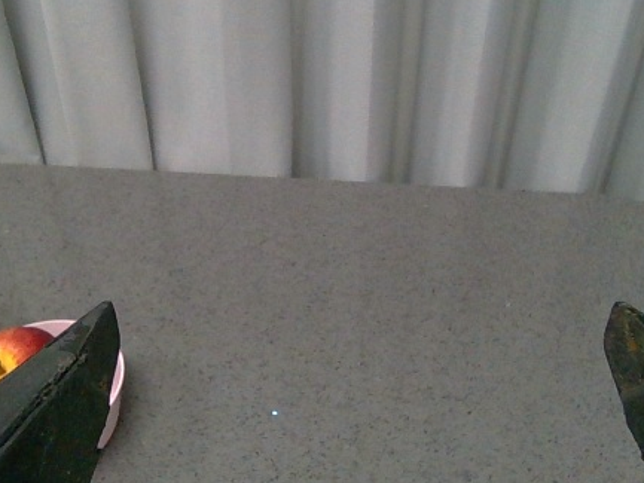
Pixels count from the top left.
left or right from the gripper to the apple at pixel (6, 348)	Left
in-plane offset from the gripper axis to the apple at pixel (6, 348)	179 millimeters left, 183 millimeters down
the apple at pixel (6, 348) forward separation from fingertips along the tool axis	170 millimeters
